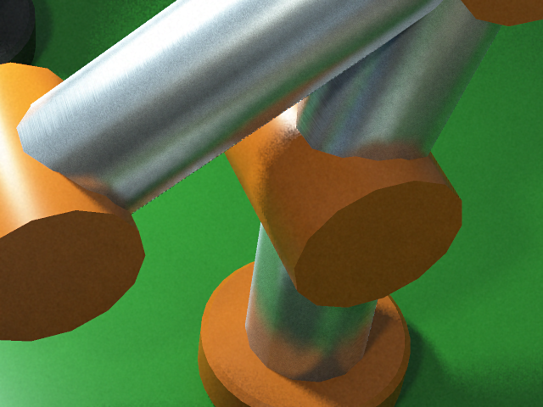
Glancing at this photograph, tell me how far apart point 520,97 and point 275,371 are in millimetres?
335

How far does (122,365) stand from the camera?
0.980 m

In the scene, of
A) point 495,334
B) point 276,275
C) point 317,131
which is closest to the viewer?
point 317,131

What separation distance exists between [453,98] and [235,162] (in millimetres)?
133

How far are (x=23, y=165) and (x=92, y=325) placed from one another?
24.0 centimetres

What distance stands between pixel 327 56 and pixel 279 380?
25.8 centimetres

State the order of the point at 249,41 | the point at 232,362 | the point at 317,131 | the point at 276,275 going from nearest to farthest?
the point at 249,41
the point at 317,131
the point at 276,275
the point at 232,362

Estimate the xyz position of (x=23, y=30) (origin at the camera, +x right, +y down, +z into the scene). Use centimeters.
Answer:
(-16.9, -11.8, 111.1)

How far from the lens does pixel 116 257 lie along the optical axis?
0.800m

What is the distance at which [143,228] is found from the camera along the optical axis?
3.452ft

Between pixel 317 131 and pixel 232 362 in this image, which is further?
pixel 232 362

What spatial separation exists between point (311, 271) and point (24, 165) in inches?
6.15

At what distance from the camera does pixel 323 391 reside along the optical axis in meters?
0.939

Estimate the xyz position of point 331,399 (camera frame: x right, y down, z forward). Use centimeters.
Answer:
(3.4, 11.3, 93.6)

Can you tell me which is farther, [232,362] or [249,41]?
[232,362]

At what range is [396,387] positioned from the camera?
0.953 meters

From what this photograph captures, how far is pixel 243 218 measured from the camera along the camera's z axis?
1067 mm

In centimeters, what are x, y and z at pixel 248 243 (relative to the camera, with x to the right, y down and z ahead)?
(-1.5, 2.6, 105.3)

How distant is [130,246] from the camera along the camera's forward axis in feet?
2.619

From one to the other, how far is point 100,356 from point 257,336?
10.5cm

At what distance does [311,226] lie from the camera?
0.804m

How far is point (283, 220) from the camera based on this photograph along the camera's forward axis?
2.702 ft

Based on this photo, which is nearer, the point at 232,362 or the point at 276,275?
the point at 276,275
